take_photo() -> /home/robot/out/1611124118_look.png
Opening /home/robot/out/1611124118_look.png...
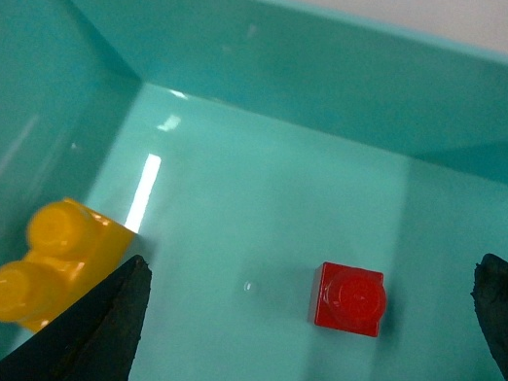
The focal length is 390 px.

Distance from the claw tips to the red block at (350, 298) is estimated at 0.087 m.
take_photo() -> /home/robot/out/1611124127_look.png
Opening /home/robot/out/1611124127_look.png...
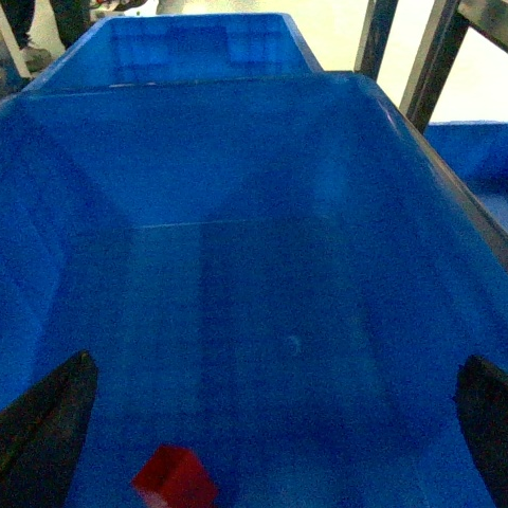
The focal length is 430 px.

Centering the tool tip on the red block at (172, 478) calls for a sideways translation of 0.046 m left.
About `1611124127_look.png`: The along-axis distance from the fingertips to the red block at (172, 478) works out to 0.070 m.
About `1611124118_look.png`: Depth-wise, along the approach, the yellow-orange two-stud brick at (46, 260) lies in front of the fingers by 0.065 m.
